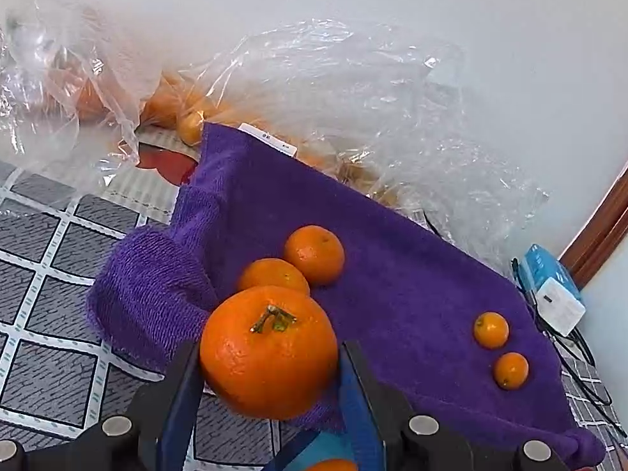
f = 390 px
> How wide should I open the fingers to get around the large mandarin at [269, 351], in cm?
3.9 cm
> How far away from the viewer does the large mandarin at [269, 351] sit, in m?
0.100 m
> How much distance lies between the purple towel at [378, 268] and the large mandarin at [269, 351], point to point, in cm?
24.0 cm
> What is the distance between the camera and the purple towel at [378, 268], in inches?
12.7 in
